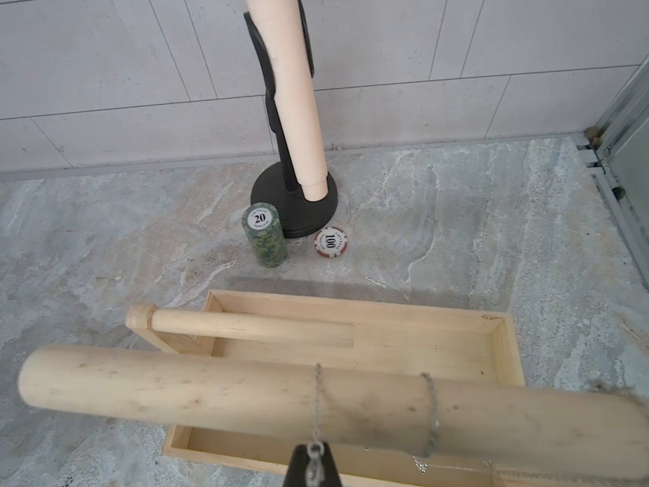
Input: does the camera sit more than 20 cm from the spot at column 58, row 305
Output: Yes
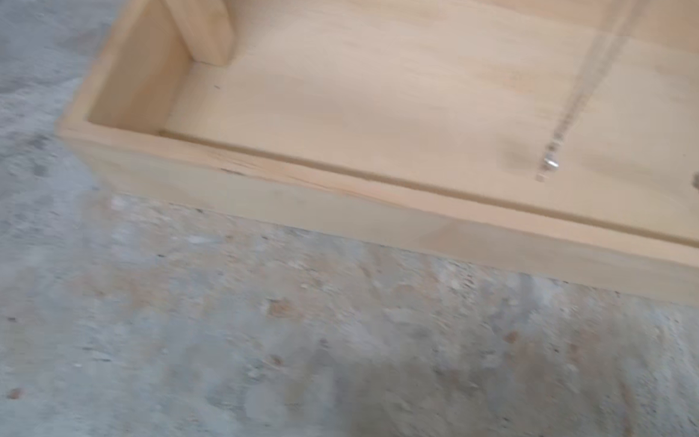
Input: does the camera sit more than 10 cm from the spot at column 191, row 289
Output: Yes
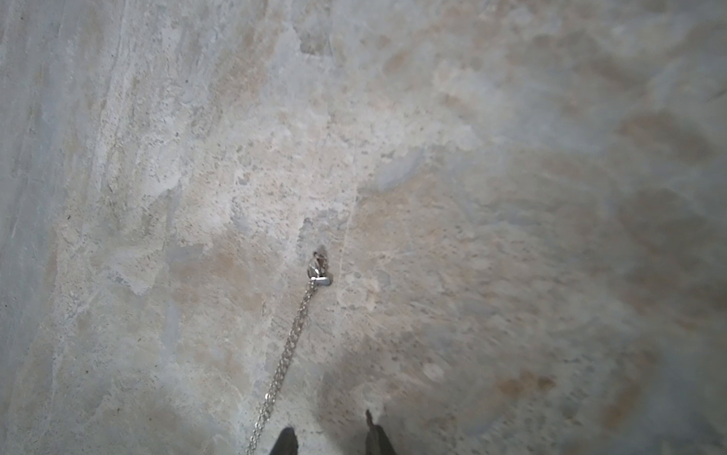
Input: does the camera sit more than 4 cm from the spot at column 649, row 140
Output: Yes
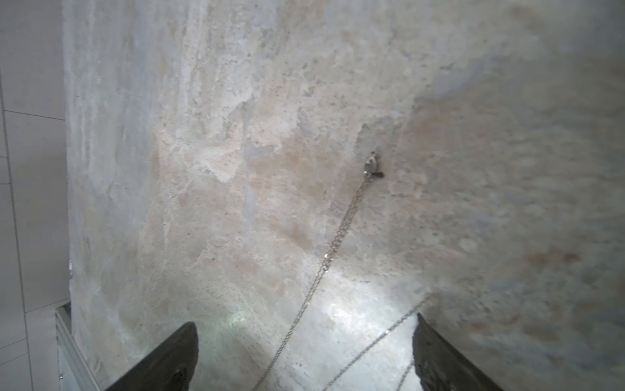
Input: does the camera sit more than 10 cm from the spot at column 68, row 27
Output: Yes
